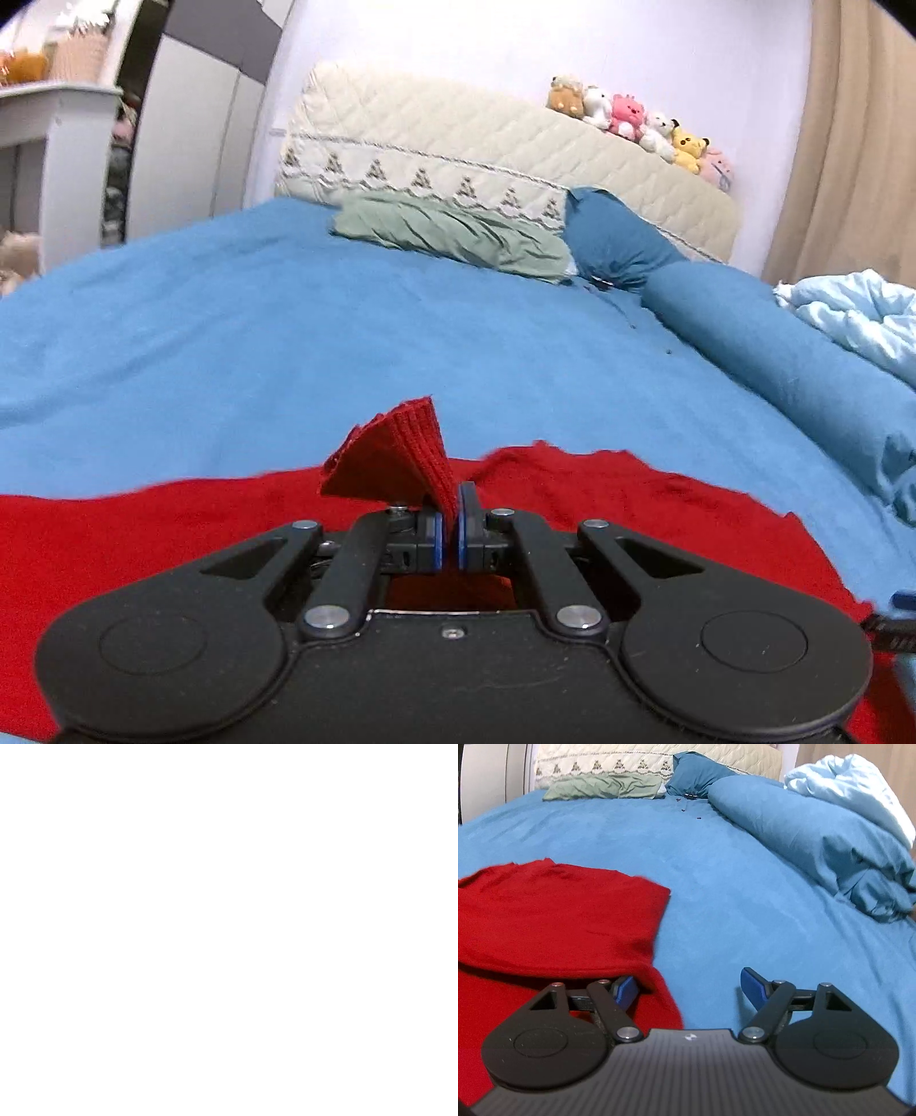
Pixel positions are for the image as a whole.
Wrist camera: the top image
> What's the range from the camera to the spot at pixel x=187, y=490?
19.4cm
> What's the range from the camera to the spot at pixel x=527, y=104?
127.5cm
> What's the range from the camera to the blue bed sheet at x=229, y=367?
32.0cm
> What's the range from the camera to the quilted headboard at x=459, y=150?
131.9cm
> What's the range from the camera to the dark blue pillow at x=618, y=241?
128.2cm
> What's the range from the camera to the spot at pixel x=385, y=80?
122.2cm
